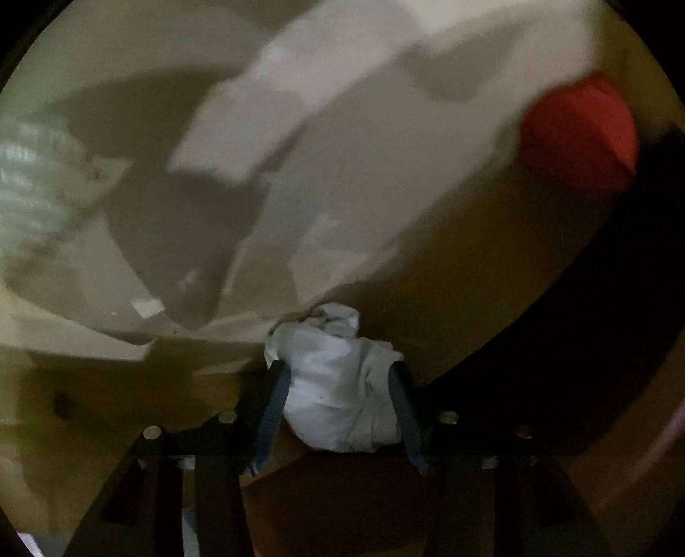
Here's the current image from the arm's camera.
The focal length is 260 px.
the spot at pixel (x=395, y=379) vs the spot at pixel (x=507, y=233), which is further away The spot at pixel (x=507, y=233)
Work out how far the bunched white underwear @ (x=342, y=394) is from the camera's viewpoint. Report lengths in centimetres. 13.4 centimeters
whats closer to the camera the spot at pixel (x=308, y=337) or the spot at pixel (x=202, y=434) The spot at pixel (x=202, y=434)
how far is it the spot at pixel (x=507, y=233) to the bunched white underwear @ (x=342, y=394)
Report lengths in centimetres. 14.1 centimeters
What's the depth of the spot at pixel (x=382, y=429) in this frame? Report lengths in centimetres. 13.0 centimeters
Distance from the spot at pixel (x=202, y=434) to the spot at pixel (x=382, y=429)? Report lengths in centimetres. 9.5 centimeters
